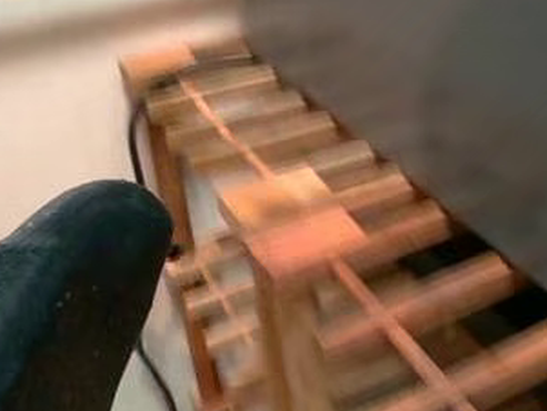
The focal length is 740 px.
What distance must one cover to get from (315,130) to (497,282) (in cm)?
18.9

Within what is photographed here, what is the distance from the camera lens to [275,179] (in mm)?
402

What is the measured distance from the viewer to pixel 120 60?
54.4 cm

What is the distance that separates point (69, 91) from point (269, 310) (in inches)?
11.45

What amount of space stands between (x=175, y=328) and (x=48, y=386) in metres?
0.651

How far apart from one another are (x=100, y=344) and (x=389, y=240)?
0.904 feet

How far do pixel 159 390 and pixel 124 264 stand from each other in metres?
0.687

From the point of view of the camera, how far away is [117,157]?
0.584 metres

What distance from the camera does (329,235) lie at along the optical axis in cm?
34.0

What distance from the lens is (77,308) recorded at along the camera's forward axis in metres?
0.076

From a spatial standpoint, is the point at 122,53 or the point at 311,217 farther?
the point at 122,53

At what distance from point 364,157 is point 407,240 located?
0.102m

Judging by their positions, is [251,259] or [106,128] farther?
[106,128]

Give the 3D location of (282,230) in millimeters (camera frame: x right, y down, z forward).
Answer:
(5, 11, 342)

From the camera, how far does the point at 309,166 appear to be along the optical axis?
0.442 meters

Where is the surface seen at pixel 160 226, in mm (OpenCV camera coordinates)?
(-15, 3, 101)

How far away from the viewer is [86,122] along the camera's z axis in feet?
1.832

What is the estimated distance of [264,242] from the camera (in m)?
0.333

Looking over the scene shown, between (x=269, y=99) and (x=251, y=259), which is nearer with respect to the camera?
(x=251, y=259)

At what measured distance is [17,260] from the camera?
0.243ft

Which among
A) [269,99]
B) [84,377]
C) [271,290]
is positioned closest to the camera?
[84,377]

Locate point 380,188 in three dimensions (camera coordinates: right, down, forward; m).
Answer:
(0.058, -0.009, 0.392)

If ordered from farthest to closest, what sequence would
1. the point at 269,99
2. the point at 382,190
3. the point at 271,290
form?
the point at 269,99, the point at 382,190, the point at 271,290
